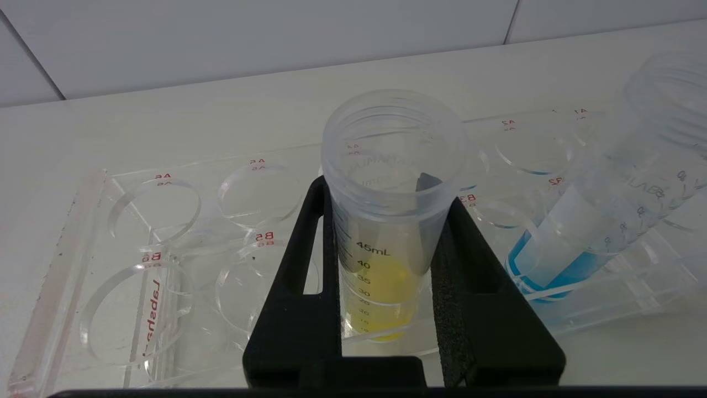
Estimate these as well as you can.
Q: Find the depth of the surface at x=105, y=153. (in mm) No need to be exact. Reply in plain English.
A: The surface at x=105, y=153 sits 251 millimetres from the camera.
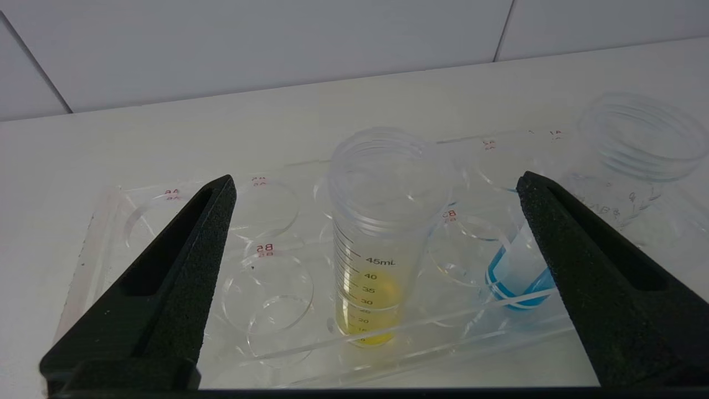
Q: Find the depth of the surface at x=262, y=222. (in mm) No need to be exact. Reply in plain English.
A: The surface at x=262, y=222 sits 232 millimetres from the camera.
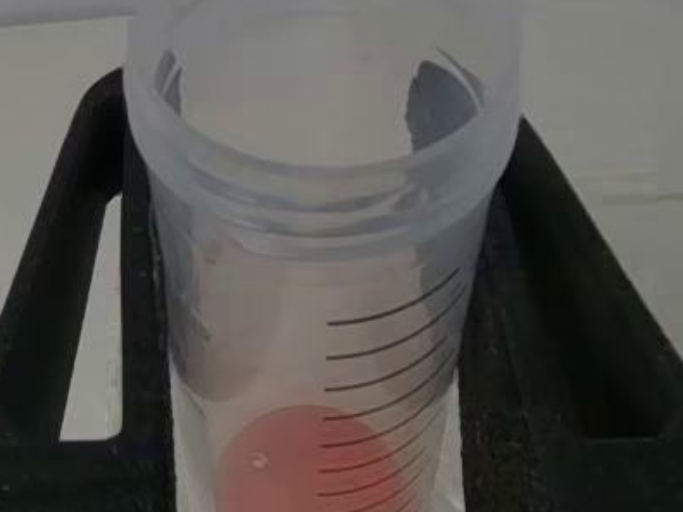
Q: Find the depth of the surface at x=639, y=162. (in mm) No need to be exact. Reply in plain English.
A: The surface at x=639, y=162 sits 304 millimetres from the camera.
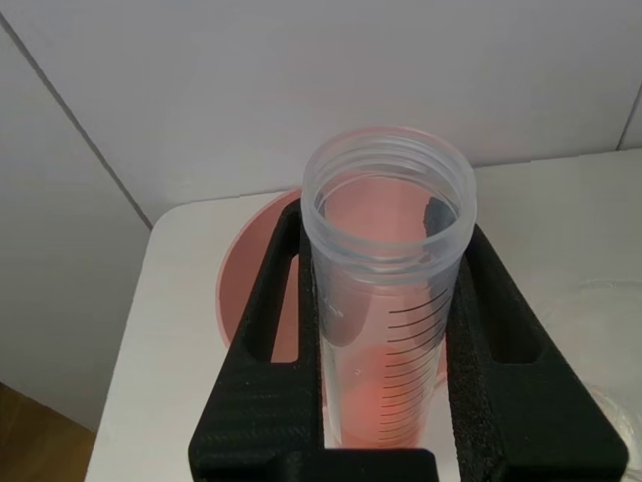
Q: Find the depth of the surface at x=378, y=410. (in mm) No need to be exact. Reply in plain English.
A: The surface at x=378, y=410 sits 128 millimetres from the camera.
